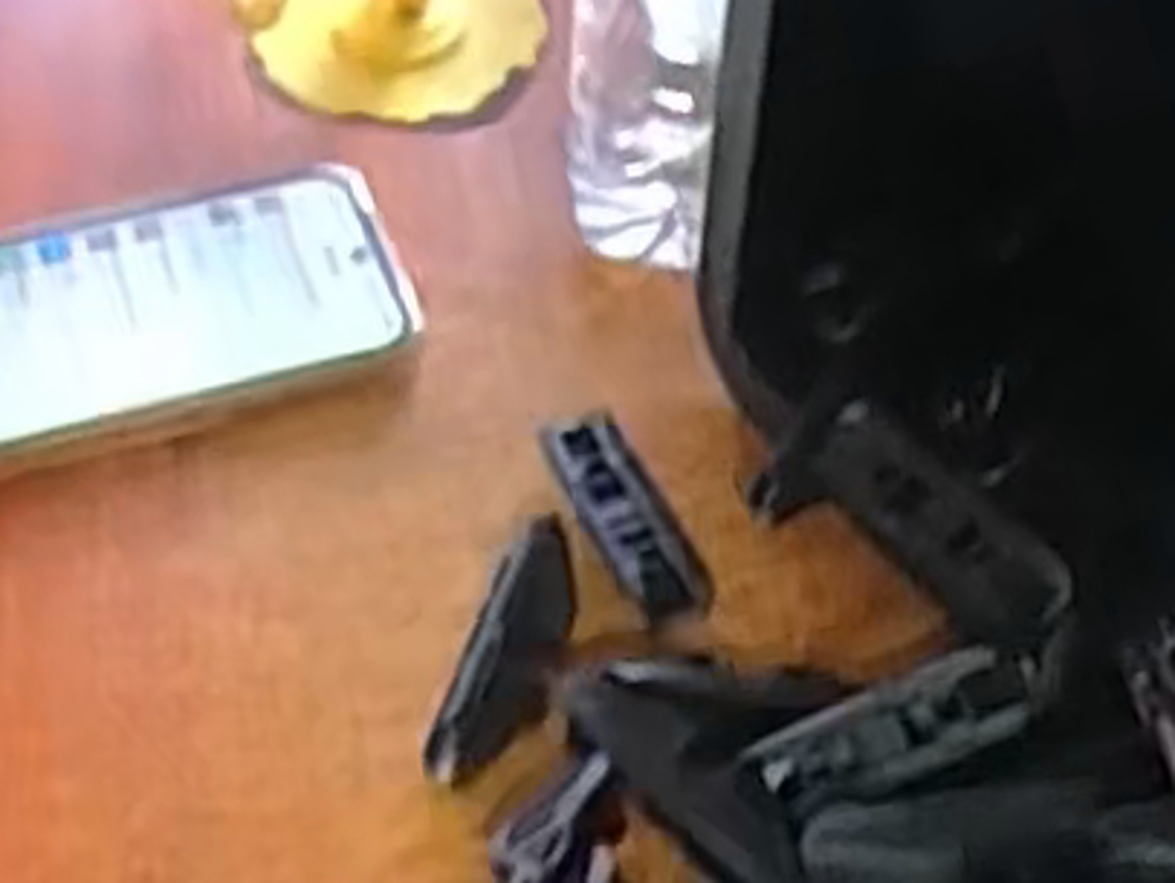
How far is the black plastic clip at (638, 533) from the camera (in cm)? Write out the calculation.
Endpoints: (562, 421), (687, 619)
True size ≈ 6.0 cm
Apparent size = √((687 − 562)² + (619 − 421)²) = 234 px
Focal length ≈ 1960 px
Depth = focal length × true size / apparent size = 1960 × 6.0 / 234 = 50.3 cm
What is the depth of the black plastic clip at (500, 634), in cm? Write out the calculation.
Endpoints: (559, 515), (447, 787)
True size ≈ 7.2 cm
Apparent size = √((559 − 447)² + (787 − 515)²) = 294 px
Depth = focal length × true size / apparent size = 1960 × 7.2 / 294 = 48.0 cm
